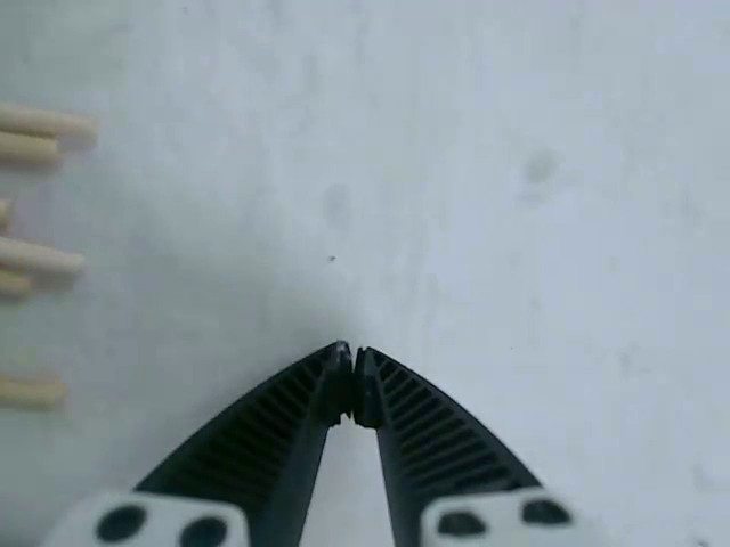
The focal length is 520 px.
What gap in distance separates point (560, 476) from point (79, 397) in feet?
0.528

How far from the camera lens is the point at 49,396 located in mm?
145

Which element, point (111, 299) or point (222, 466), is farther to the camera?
point (111, 299)

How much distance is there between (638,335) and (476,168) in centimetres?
8.7

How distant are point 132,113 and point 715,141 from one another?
0.192 metres

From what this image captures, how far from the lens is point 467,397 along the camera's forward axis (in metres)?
0.175

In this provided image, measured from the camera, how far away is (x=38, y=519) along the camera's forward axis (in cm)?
14.8

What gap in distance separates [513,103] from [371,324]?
83mm

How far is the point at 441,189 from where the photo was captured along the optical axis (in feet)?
0.538

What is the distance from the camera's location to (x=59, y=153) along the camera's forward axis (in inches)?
5.44

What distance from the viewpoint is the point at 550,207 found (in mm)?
173

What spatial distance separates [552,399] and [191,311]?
125 millimetres

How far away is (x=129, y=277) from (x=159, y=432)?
0.047m

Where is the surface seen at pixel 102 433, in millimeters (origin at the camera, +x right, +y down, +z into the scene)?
(-74, 49, 151)

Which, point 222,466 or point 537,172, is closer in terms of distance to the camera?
point 222,466

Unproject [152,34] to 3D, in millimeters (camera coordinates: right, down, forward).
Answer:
(-56, -63, 141)

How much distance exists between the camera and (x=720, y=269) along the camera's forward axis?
0.628 ft

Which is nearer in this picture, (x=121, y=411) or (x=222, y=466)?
(x=222, y=466)

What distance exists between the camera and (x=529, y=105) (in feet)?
0.542

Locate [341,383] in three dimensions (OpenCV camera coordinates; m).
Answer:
(-0.004, 0.029, 0.125)

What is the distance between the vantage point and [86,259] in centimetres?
14.4
